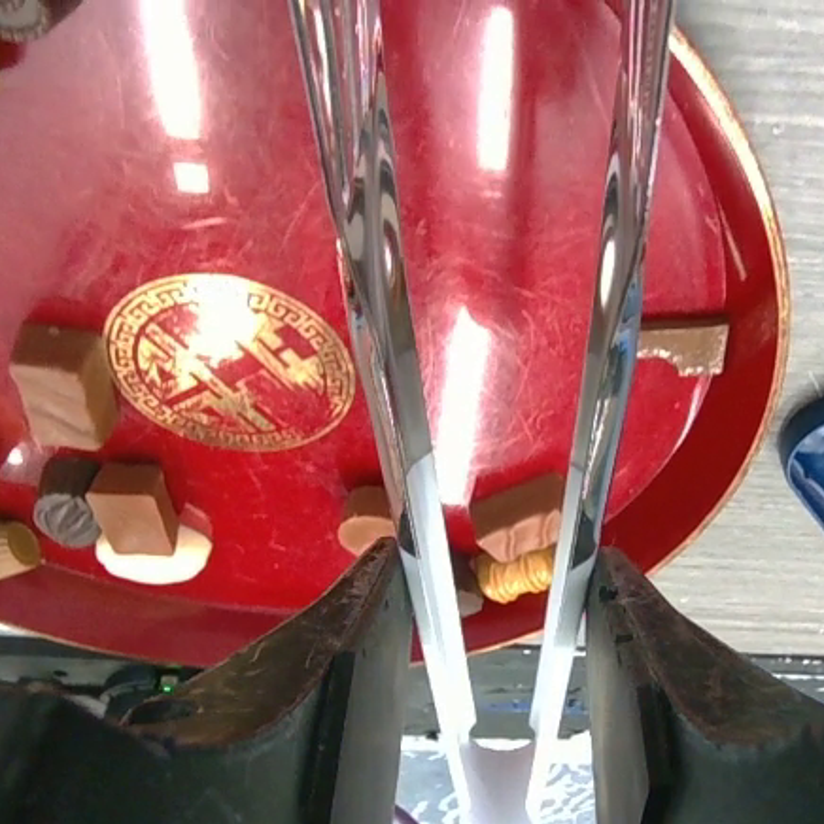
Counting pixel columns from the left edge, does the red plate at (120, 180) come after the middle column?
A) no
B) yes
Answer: A
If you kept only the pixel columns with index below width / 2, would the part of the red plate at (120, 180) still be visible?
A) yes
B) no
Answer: A
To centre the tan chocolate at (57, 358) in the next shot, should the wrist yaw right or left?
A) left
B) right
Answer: A
